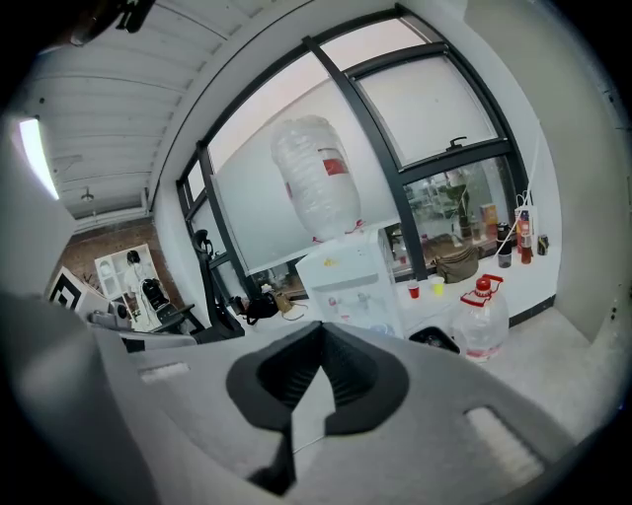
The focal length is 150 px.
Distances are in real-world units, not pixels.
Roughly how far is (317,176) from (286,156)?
0.455ft

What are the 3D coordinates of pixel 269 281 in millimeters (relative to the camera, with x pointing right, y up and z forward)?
(-542, -360, 1596)

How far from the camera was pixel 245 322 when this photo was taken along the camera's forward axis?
52.00 inches

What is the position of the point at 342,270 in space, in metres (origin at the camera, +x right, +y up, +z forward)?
(0.077, -0.068, 0.465)

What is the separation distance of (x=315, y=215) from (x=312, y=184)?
4.06 inches

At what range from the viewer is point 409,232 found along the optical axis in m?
0.831

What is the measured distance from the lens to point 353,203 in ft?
1.616

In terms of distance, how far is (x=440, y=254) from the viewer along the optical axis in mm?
838

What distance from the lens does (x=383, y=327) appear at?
18.54 inches

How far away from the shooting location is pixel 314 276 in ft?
1.691

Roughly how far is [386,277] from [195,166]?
8.880 feet

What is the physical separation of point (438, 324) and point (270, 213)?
1.478 m

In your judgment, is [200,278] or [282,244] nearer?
[282,244]

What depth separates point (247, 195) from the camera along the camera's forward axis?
53.34 inches

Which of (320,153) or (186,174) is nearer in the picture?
(320,153)

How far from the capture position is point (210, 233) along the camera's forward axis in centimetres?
174.7
